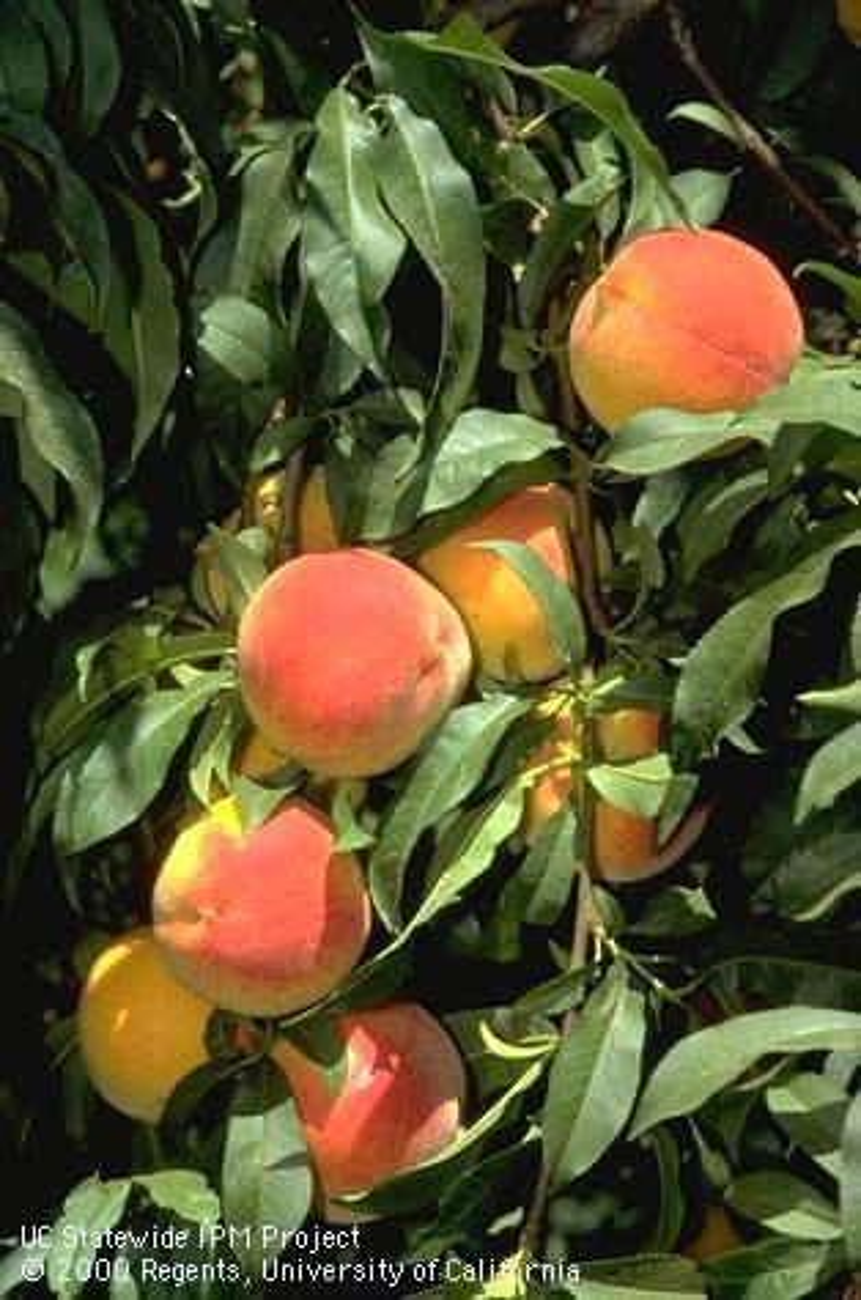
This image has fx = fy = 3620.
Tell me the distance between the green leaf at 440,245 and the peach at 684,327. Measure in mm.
about 93 millimetres

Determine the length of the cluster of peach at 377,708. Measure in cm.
about 33.4 centimetres

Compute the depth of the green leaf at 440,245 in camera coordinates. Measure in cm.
about 111.4 centimetres

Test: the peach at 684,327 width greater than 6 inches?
no

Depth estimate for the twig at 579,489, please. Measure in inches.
about 46.7 inches

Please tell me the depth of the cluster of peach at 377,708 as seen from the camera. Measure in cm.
about 114.7 centimetres

